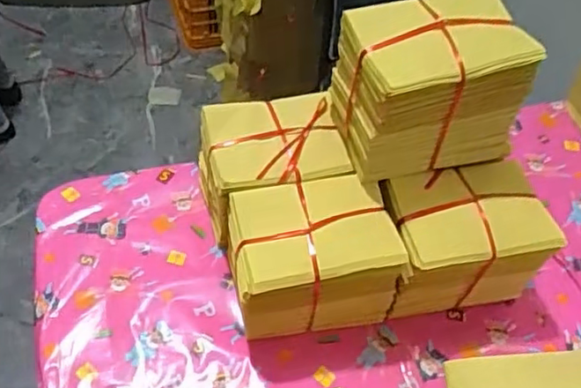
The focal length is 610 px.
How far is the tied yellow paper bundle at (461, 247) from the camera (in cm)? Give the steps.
Edges: (400, 237), (564, 237)
Real size ~ 18.6 cm
Size in pixels = 564 - 400 = 164 px
Depth = focal length * real size / size in pixels = 610 * 18.6 / 164 = 69.2 cm
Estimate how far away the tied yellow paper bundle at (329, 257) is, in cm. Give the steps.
Edges: (229, 257), (408, 257)
Real size ~ 19.6 cm
Size in pixels = 408 - 229 = 179 px
Depth = focal length * real size / size in pixels = 610 * 19.6 / 179 = 66.8 cm
